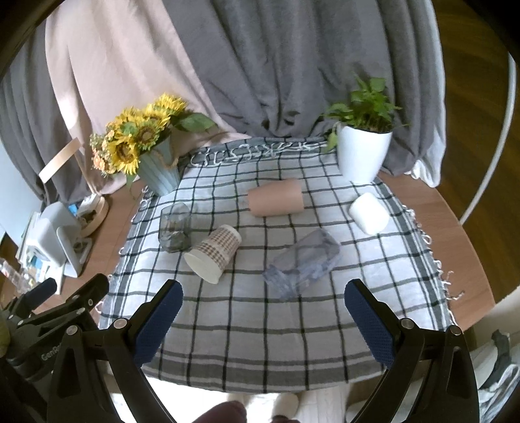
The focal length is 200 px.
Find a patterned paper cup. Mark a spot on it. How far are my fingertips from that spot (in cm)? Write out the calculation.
Where the fingertips would meet: at (264, 279), depth: about 12.9 cm
Patterned paper cup: at (214, 250), depth: about 31.8 cm
Forward = object depth - fingertip depth = 31.8 - 12.9 = 18.9 cm
Right of the fingertips: about -7.9 cm
Down from the fingertips: about 0.7 cm
Distance = sqrt(forward^2 + right^2 + down^2) = sqrt(18.9^2 + (-7.9)^2 + 0.7^2) = 20.5 cm
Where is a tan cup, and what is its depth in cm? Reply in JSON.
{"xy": [276, 197], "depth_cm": 38.6}
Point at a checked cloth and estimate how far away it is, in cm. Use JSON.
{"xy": [260, 325], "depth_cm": 28.2}
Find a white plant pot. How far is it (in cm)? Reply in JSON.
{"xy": [362, 156], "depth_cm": 40.3}
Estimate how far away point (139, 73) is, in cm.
36.7
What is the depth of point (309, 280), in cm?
27.7
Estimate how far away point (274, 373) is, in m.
0.228
